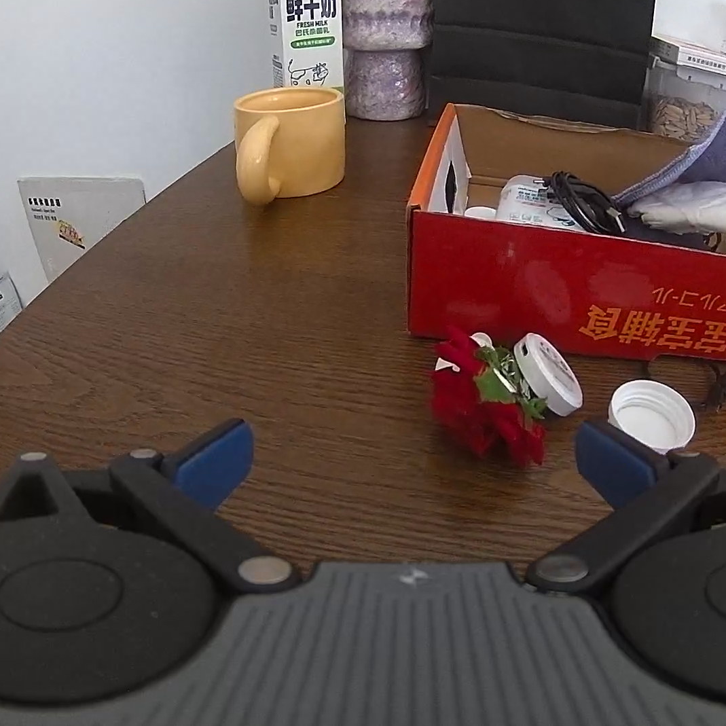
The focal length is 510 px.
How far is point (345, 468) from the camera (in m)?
0.198
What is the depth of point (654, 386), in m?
0.222
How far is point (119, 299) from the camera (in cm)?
28.5
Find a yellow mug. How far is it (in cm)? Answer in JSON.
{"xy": [288, 149], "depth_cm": 38.2}
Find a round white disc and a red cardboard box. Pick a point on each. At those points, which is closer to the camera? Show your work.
Round white disc: pixel (546, 374), depth ≈ 20.4 cm
Red cardboard box: pixel (621, 291), depth ≈ 22.5 cm
Comparison: 20.4 < 22.5
Closer: round white disc
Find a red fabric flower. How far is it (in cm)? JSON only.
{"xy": [485, 400], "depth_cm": 17.3}
